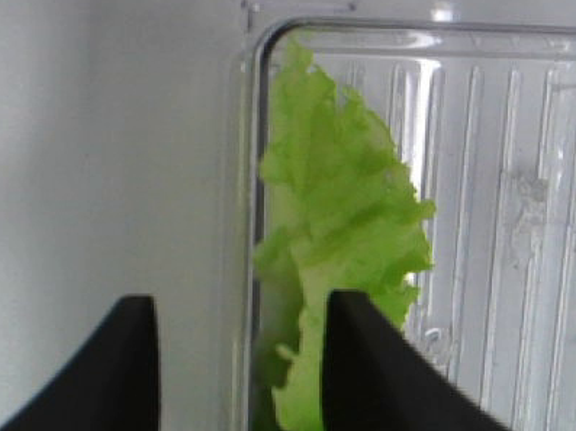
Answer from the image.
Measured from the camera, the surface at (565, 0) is 19.2 centimeters away.
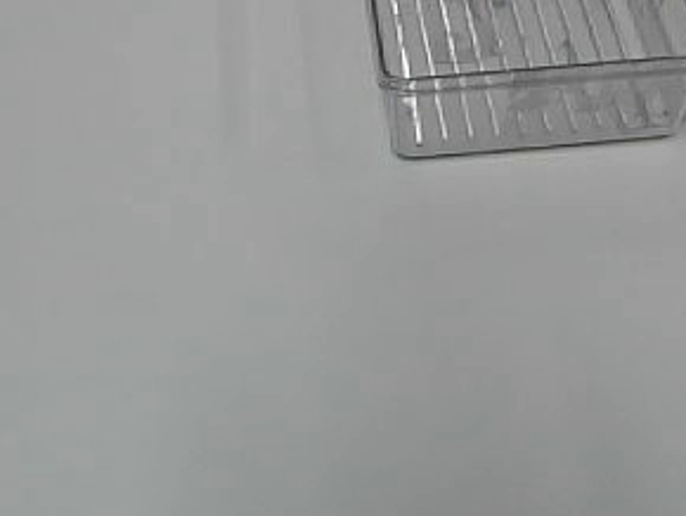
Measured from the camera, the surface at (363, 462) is 39.6 centimeters away.
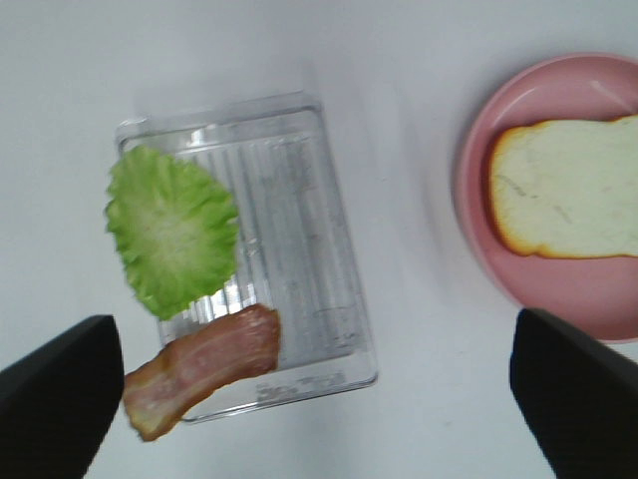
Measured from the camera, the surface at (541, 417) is 10.9 centimeters away.
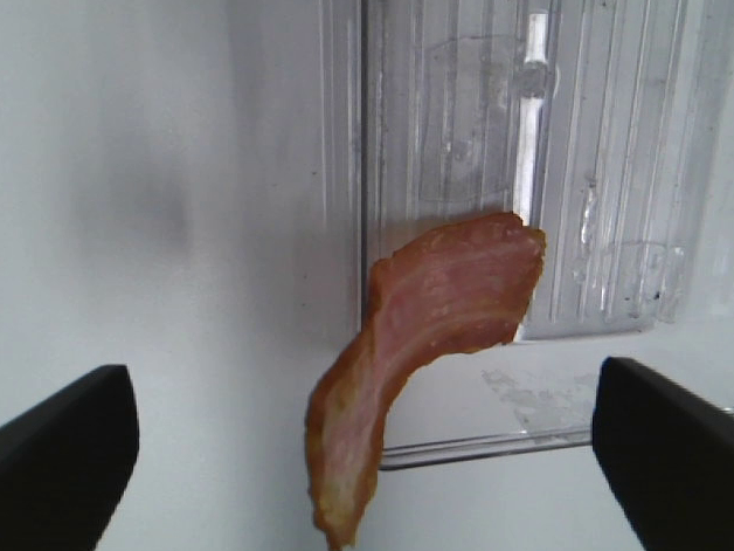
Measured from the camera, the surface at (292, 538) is 22.0 centimeters away.
